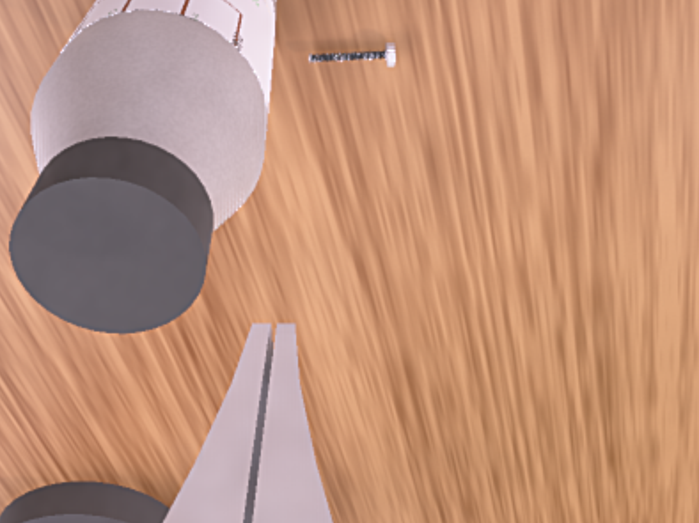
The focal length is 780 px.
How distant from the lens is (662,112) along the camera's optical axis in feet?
0.83

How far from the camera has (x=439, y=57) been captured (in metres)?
0.24

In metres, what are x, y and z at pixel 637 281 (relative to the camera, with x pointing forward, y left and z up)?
(0.296, -0.108, -0.007)

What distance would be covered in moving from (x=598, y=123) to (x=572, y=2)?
43mm

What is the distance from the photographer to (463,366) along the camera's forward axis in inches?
12.48

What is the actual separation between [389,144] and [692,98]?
0.10 metres

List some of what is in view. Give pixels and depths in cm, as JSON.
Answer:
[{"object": "bottle", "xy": [149, 132], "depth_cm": 12.8}, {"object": "bolt", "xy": [357, 55], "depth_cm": 23.3}]

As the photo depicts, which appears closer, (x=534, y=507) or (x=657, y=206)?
(x=657, y=206)

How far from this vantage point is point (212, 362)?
12.17 inches

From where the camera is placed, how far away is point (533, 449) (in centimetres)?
34.9

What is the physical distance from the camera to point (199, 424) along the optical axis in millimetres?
329

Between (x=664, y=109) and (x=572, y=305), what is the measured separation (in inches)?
3.28

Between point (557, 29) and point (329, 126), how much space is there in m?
0.08

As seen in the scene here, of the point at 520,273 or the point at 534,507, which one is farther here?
the point at 534,507

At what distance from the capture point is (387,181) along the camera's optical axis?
265mm

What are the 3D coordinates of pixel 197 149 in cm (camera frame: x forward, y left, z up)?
(13.3, 2.6, 1.9)

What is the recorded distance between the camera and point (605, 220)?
27.9 cm
